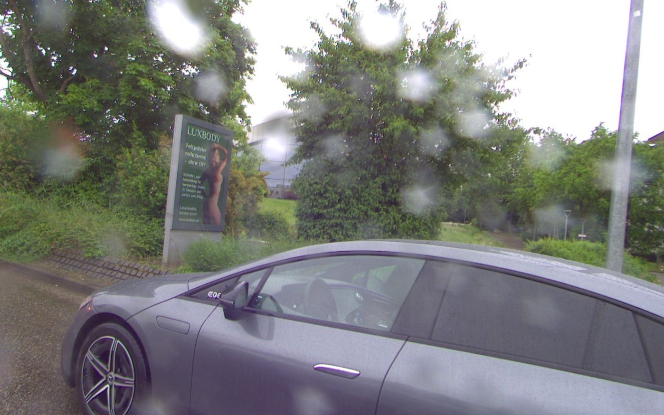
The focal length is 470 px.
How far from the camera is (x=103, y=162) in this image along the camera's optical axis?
422 inches

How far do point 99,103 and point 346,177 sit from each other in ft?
21.3

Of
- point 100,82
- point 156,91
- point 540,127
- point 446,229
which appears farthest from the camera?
point 100,82

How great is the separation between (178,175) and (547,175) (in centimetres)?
4157

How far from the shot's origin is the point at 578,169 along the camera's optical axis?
41.6 meters

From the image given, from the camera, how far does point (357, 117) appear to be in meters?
6.88

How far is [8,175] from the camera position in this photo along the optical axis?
10844 mm

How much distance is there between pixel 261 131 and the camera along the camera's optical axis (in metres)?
60.4

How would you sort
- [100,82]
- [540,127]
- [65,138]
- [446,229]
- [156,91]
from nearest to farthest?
1. [540,127]
2. [446,229]
3. [156,91]
4. [65,138]
5. [100,82]

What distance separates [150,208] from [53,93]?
15.7ft

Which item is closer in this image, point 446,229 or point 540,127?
point 540,127

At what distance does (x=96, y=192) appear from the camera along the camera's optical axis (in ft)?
34.0

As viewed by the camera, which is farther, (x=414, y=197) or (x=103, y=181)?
(x=103, y=181)

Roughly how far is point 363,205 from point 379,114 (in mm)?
1343

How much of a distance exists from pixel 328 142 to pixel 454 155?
6.77 ft

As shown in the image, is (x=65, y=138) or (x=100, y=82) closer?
(x=65, y=138)

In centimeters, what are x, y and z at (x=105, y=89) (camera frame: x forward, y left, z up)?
(1057, 526, 265)

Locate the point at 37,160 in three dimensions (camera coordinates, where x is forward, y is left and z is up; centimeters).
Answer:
(1123, 737, 113)

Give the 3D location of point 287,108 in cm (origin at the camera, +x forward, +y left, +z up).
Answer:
(836, 80, 169)

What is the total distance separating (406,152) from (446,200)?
49.8 inches

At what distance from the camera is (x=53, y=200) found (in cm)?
1026

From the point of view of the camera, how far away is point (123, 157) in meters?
10.4

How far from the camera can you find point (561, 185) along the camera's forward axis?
1617 inches
